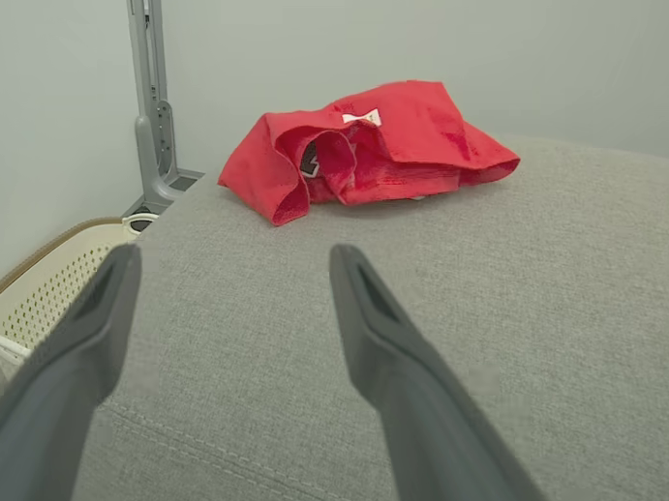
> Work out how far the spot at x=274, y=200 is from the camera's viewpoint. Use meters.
0.363 meters
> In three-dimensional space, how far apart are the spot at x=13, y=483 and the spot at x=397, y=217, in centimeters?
35.2 centimeters
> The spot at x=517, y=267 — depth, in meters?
0.351 meters
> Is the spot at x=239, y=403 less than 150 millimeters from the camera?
no
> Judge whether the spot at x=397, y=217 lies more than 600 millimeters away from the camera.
no
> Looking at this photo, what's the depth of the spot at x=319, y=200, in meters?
0.394 meters
